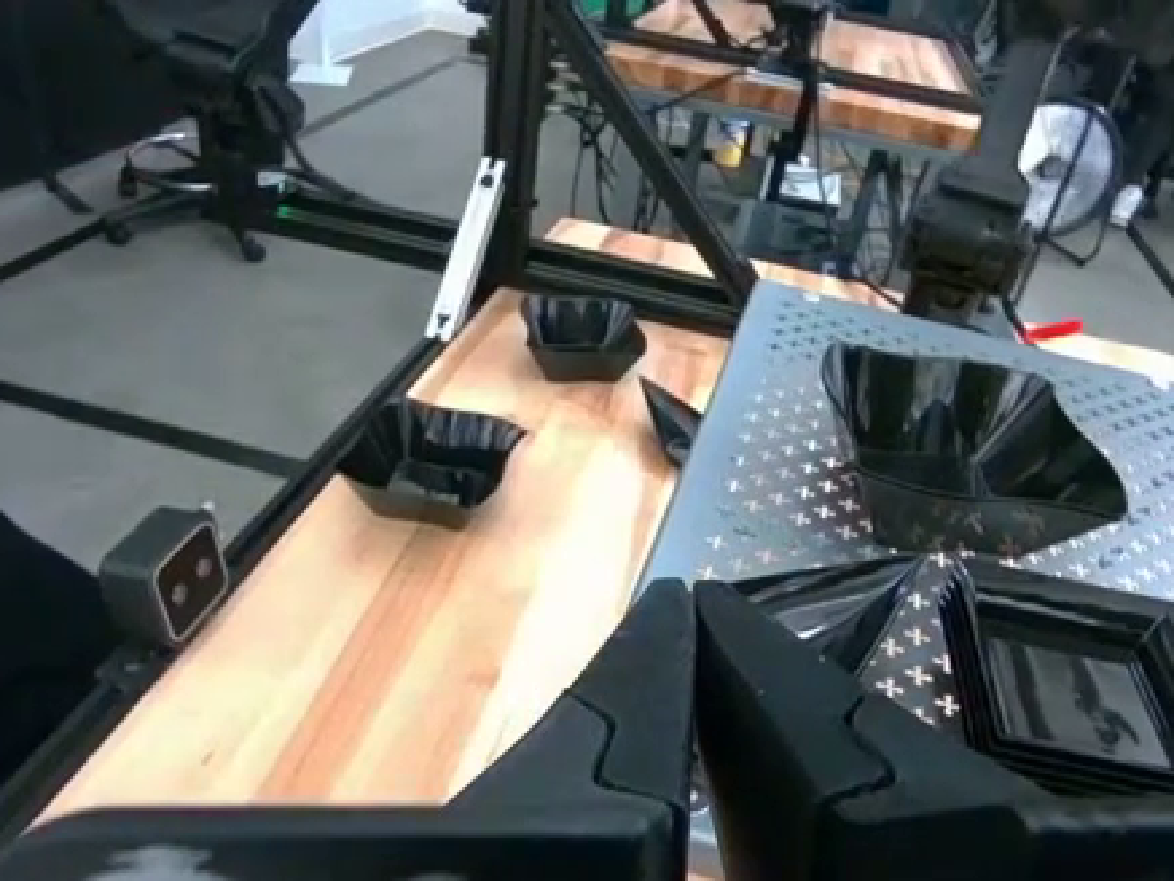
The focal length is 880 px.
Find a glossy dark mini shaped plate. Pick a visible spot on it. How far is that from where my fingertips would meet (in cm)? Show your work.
Where the fingertips would meet: at (710, 631), depth ≈ 10.9 cm
Glossy dark mini shaped plate: at (425, 460), depth ≈ 51.9 cm
Ahead = object depth - fingertip depth = 51.9 - 10.9 = 41.0 cm
Right of the fingertips ≈ -12.9 cm
Down from the fingertips ≈ -3.2 cm
Total distance = sqrt(ahead^2 + right^2 + down^2) = sqrt(41.0^2 + (-12.9)^2 + (-3.2)^2) = 43.1 cm
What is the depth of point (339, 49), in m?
4.40
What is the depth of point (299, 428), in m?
2.02
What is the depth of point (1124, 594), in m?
0.23
